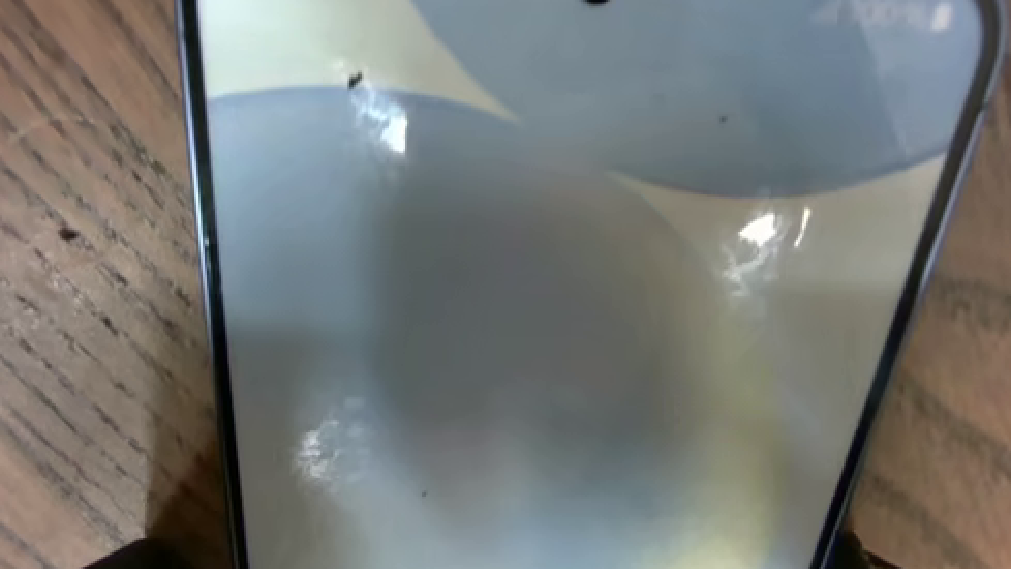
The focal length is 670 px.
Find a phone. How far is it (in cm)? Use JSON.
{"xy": [575, 183], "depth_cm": 7.4}
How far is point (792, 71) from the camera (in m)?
0.070
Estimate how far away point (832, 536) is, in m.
0.093
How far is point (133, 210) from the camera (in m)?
0.076
